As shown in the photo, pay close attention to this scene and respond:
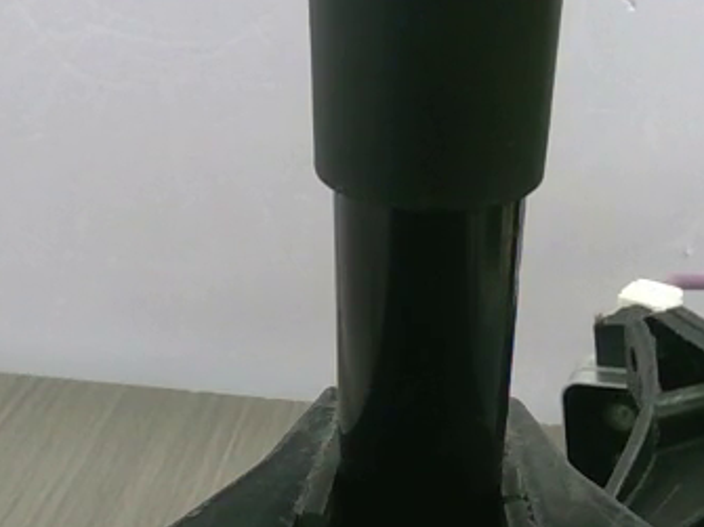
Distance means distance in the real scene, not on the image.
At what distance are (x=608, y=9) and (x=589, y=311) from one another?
219 mm

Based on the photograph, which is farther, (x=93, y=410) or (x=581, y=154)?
(x=93, y=410)

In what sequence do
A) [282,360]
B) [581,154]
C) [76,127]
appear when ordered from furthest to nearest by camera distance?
[282,360] → [76,127] → [581,154]

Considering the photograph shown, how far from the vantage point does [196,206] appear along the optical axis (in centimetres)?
68.1

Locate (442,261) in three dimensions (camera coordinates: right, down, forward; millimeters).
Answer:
(8, 0, 84)

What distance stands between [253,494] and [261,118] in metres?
0.563

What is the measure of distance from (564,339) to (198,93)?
0.321 metres

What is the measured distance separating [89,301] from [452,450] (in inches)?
26.44

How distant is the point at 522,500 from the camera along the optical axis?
0.311ft

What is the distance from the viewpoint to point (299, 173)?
65.9 centimetres

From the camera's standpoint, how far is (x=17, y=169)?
69.1cm

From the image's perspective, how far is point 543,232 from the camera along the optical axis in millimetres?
648

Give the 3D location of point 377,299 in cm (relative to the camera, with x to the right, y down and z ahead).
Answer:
(0.3, 0.3, 8.7)

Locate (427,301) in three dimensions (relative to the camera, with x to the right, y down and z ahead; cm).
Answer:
(0.7, 0.4, 8.6)

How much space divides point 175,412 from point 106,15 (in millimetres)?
289

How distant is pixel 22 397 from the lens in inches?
28.25

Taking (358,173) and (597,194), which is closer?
(358,173)

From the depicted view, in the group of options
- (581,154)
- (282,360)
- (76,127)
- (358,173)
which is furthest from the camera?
(282,360)

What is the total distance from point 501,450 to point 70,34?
23.61 inches

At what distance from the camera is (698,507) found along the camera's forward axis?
18.7 cm

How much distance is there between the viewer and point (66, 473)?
638 mm

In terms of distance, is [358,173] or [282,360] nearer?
[358,173]

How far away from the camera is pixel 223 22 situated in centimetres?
62.1
